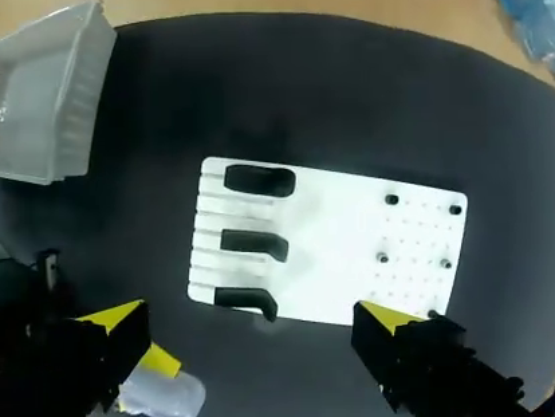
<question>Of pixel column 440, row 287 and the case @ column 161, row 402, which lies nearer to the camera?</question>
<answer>The case @ column 161, row 402 is nearer the lens.</answer>
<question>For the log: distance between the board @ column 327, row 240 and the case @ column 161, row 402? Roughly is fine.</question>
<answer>It's about 0.21 metres.</answer>
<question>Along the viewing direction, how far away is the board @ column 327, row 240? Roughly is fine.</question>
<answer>0.28 metres or so.</answer>
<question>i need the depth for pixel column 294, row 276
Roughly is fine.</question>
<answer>Pixel column 294, row 276 sits about 0.28 metres away.</answer>
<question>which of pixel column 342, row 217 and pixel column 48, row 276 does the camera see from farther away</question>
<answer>Pixel column 342, row 217 is further away.</answer>
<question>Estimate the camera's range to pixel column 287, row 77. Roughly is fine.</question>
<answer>0.28 metres or so.</answer>
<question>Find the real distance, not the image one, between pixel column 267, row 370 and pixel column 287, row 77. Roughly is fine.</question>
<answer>About 0.34 metres apart.</answer>
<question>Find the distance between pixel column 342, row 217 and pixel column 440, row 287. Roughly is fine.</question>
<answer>Close to 0.14 metres.</answer>
